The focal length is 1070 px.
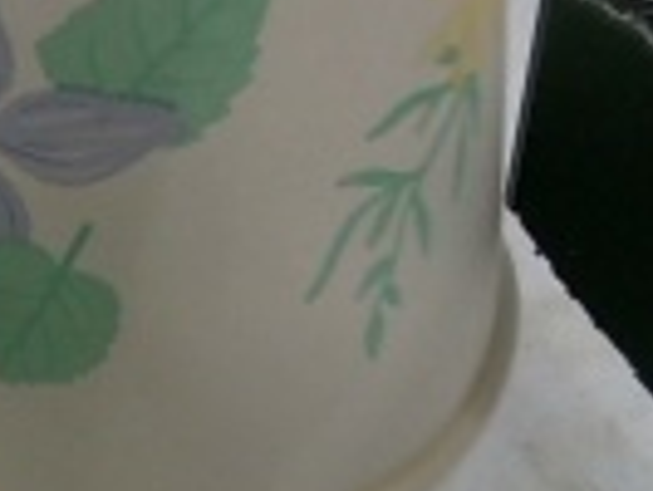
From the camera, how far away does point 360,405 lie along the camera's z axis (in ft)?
0.306

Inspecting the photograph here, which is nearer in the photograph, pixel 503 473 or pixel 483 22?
pixel 483 22

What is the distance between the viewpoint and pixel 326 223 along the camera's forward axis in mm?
82

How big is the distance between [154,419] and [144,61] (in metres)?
0.030

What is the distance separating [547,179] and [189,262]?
0.049m

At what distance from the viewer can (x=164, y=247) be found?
78 millimetres

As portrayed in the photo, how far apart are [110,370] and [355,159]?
25 mm

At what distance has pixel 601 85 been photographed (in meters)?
0.105

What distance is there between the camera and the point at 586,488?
0.197m

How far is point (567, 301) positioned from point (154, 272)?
0.503 feet

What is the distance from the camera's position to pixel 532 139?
0.119 meters

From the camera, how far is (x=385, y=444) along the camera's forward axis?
9.8cm

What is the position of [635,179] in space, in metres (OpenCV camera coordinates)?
(0.026, -0.006, 0.102)

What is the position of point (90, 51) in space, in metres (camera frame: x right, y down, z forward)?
(-0.015, -0.013, 0.069)

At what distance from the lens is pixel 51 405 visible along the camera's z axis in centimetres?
8.5

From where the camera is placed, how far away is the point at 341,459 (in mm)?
95

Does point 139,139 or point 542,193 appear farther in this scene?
point 542,193

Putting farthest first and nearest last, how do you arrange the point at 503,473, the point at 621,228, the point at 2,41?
the point at 503,473, the point at 621,228, the point at 2,41

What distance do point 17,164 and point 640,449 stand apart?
153mm

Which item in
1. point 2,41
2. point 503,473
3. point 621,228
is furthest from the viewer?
point 503,473

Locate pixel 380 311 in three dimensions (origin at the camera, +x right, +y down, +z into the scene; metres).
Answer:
(0.004, 0.005, 0.090)

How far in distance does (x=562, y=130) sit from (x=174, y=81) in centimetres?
5.2
